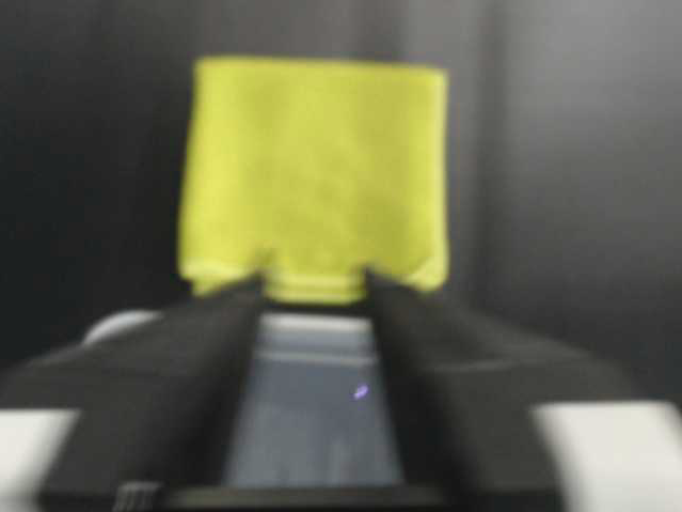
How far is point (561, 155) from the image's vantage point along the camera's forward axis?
459 mm

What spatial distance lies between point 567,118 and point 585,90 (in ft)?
0.086

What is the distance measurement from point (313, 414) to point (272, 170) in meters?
0.143

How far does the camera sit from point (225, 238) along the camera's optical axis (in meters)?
0.384

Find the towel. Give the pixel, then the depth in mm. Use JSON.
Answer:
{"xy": [316, 176], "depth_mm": 399}

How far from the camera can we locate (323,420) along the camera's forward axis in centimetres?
39.0

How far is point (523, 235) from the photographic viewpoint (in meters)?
0.442

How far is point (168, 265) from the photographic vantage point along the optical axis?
41.5cm

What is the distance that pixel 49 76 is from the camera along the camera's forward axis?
445mm

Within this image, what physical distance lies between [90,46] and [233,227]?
0.177m

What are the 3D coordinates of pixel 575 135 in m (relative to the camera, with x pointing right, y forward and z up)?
(0.160, 0.464, 0.082)

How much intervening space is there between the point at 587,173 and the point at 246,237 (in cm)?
23.5

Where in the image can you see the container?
(310, 322)

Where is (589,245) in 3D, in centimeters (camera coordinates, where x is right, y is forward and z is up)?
(16.1, 44.3, 0.7)

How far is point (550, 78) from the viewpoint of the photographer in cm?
47.3

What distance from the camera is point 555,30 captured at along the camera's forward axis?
1.583 ft
